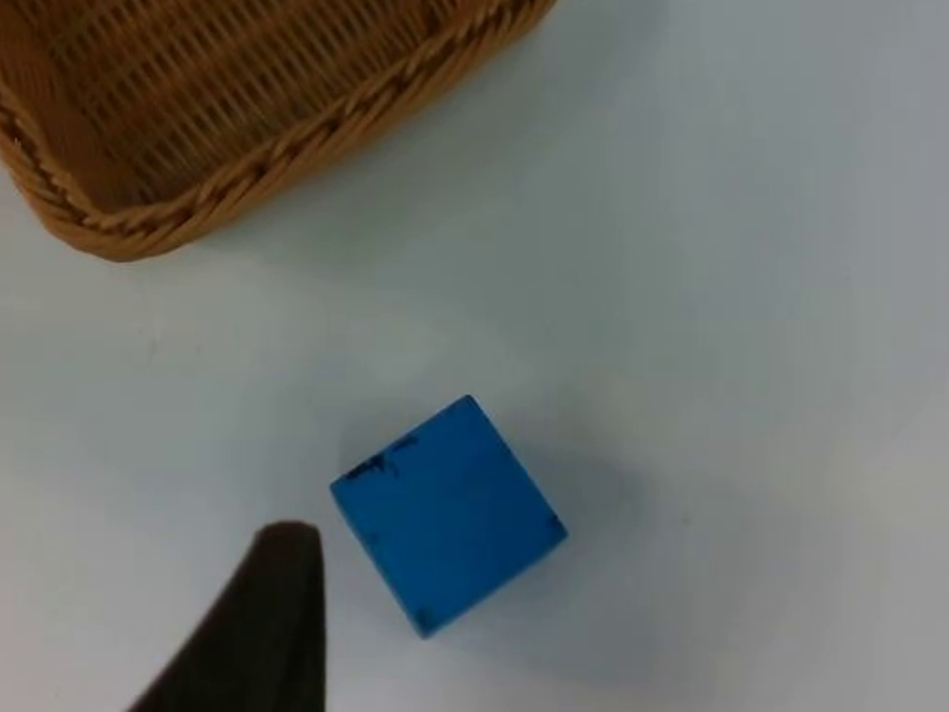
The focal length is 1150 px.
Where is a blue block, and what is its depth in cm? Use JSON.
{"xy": [445, 512], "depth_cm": 32.6}
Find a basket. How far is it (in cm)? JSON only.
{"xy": [180, 4], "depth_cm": 42.4}
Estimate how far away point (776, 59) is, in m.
0.423
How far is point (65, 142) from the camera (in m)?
0.368
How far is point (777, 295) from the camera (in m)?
0.395
